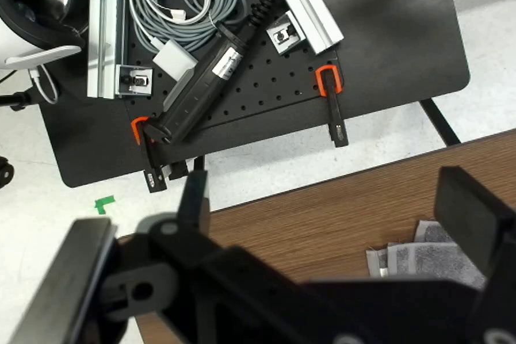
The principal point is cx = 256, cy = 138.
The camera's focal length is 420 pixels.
**Question:** Roughly where is the white adapter relative to the camera, in centimeters? Use x right, y up, z backward for the axes and give x, y, z.
**Answer:** (-10.7, 10.6, -56.8)

